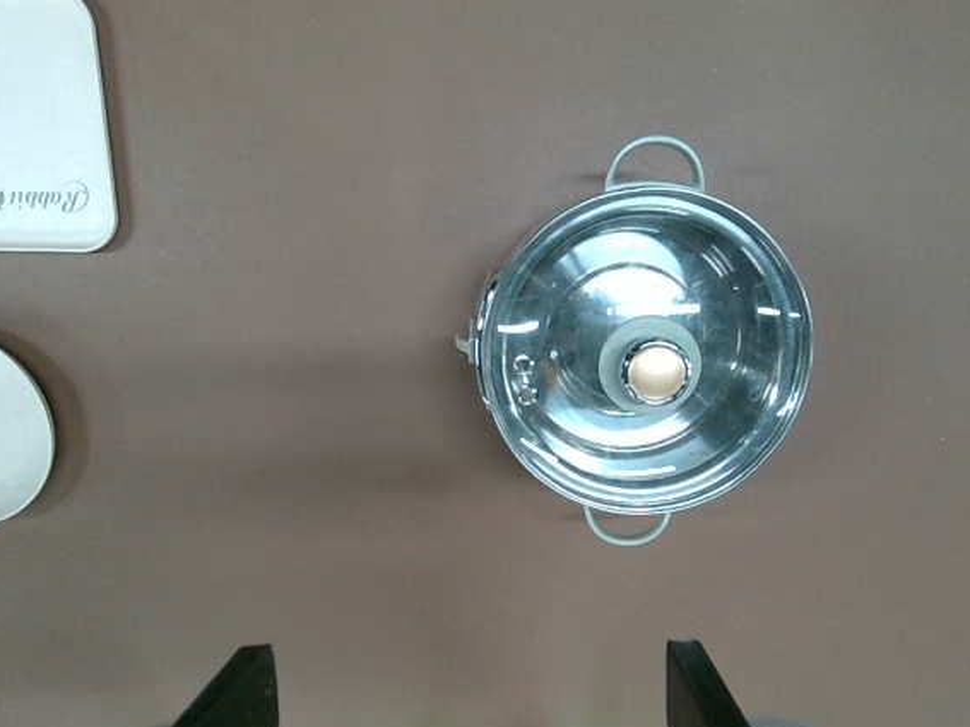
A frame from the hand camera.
To line up with the pot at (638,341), the gripper must shift right.
For pointing at the pot, the required shift in the wrist image is up.
Projected onto the approach axis, the distance from the fingertips to the pot comes to 287 millimeters.
